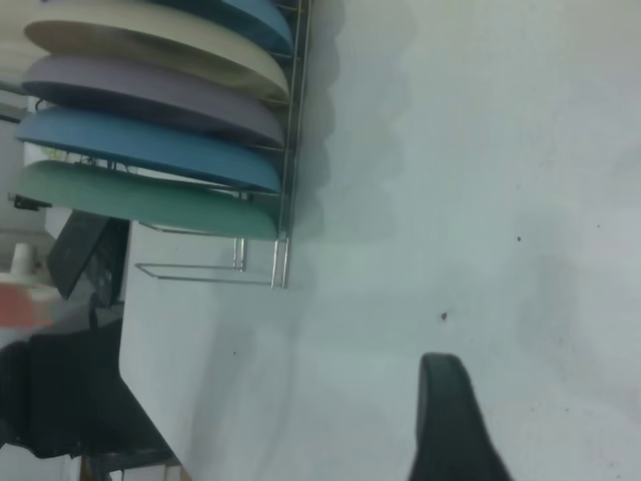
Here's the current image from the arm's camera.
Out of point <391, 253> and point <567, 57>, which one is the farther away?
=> point <391, 253>
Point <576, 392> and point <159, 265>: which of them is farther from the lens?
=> point <159, 265>
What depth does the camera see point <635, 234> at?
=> 25.0 cm
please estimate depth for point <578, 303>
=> 26.9 cm
